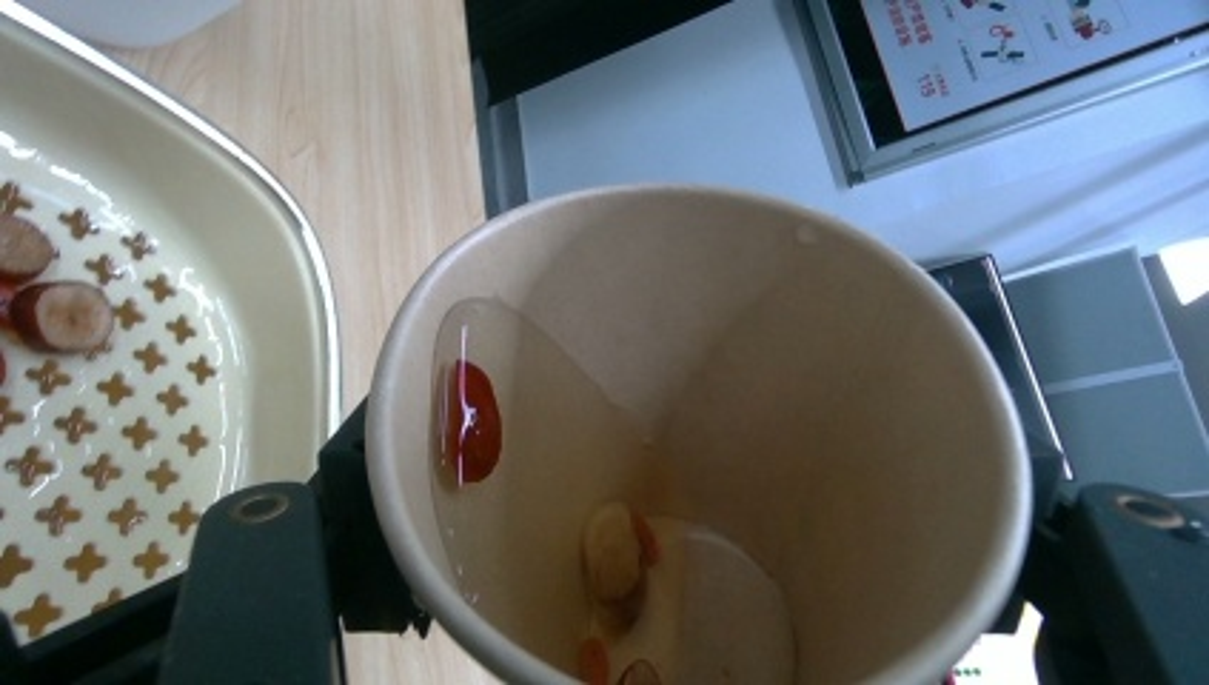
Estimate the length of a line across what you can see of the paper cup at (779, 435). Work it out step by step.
Physical span ≈ 7.2 cm
Endpoints: (369, 435), (1022, 435)
Span in pixels = 1022 − 369 = 653 px
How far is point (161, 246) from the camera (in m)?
0.156
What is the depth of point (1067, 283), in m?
1.784
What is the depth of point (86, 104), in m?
0.133
